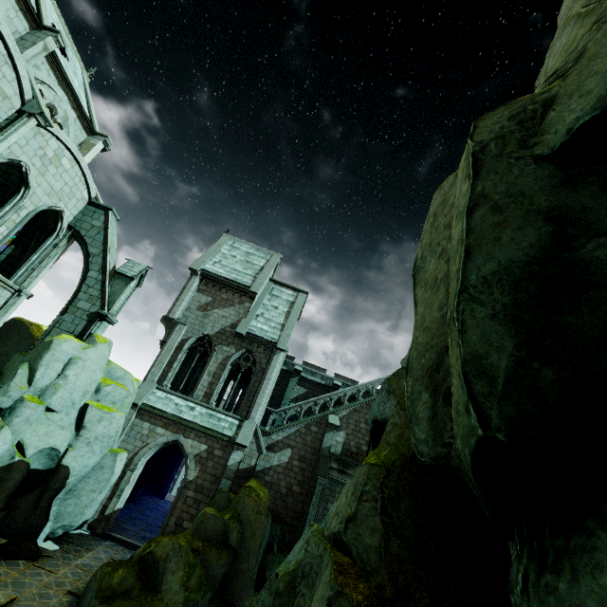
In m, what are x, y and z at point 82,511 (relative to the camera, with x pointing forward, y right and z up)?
(13.58, -9.87, -9.31)

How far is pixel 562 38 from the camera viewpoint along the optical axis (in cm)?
452

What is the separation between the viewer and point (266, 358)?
840 inches

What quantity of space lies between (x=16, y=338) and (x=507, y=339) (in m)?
21.1

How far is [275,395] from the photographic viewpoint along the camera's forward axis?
23.4 metres

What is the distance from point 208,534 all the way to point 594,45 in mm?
17968

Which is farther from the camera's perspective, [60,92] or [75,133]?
[75,133]

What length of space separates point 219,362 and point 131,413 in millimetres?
5777

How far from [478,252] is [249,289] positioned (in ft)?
65.8

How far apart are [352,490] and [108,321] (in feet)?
50.1

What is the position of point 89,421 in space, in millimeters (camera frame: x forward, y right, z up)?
(13812, -9733, -5374)

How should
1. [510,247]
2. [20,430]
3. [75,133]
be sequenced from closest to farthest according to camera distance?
1. [510,247]
2. [20,430]
3. [75,133]

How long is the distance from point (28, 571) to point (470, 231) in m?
17.4

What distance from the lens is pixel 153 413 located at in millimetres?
18094

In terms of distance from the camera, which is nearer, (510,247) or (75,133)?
(510,247)

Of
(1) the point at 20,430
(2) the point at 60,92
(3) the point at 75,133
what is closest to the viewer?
(1) the point at 20,430

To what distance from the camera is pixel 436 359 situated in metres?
4.14

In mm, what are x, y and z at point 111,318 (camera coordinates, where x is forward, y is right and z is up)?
(15695, -9932, -760)

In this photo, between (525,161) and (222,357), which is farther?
(222,357)

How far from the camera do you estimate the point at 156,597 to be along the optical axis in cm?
1050

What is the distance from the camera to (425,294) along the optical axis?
530 cm

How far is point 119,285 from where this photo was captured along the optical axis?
16.5 meters

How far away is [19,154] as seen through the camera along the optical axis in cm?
1352
